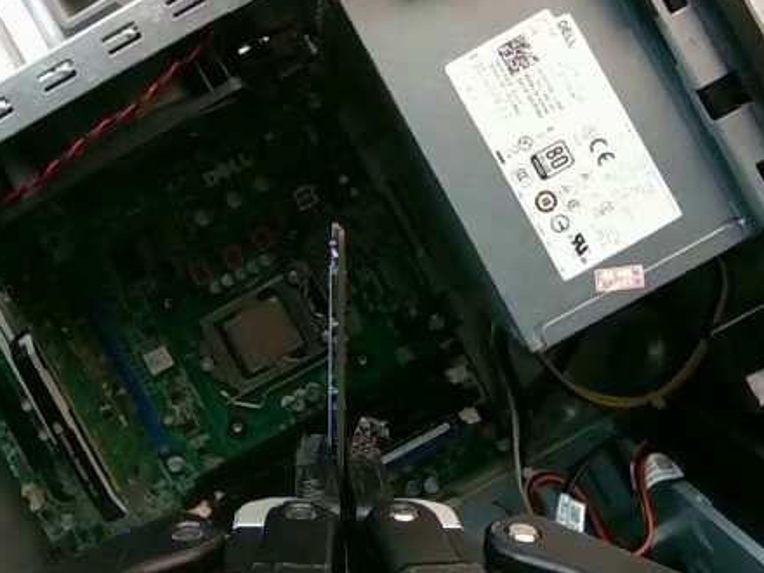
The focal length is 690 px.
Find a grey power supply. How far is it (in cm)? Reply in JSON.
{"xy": [523, 118], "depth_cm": 21.4}
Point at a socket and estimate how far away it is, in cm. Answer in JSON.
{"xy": [259, 341], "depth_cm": 35.5}
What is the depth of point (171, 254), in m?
0.361
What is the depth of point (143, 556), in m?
0.103
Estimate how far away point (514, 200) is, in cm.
21.5
